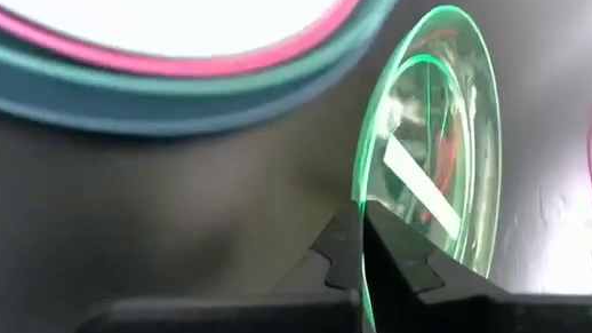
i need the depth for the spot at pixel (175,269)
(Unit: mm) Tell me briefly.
The depth of the spot at pixel (175,269) is 155 mm.
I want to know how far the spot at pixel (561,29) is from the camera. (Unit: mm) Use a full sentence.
The range from the camera to the spot at pixel (561,29) is 302 mm.
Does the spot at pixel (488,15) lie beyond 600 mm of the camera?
No.
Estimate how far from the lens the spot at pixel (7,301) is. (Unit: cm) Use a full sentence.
Looking through the camera, the spot at pixel (7,301) is about 13.4 cm away.
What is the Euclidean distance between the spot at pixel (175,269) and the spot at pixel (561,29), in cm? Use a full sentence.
The segment joining the spot at pixel (175,269) and the spot at pixel (561,29) has a length of 35.4 cm.
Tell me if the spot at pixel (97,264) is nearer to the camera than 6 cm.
No.
